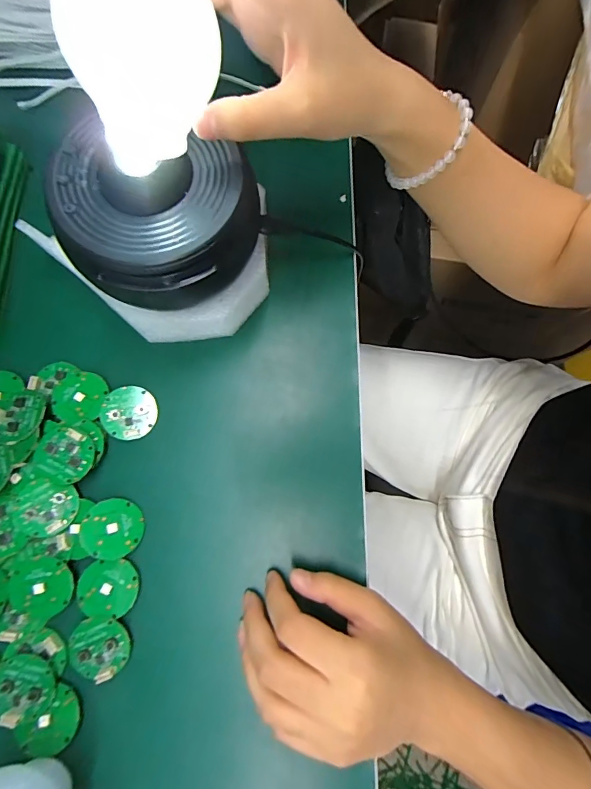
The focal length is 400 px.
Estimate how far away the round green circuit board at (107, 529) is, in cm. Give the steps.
Edges: (79, 529), (144, 529)
Real size ≈ 4.0 cm
Size in the image = 144 - 79 = 65 px
Depth = focal length * real size / size in the image = 400 * 4.0 / 65 = 24.6 cm
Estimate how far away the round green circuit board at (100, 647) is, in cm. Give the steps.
Edges: (98, 618), (98, 685)
Real size ≈ 3.9 cm
Size in the image = 685 - 618 = 67 px
Depth = focal length * real size / size in the image = 400 * 3.9 / 67 = 23.3 cm
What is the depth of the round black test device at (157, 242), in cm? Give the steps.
Edges: (47, 209), (259, 209)
Real size ≈ 11.4 cm
Size in the image = 259 - 47 = 212 px
Depth = focal length * real size / size in the image = 400 * 11.4 / 212 = 21.5 cm
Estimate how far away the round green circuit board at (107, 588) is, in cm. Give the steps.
Edges: (76, 588), (140, 588)
Real size ≈ 3.9 cm
Size in the image = 140 - 76 = 64 px
Depth = focal length * real size / size in the image = 400 * 3.9 / 64 = 24.4 cm
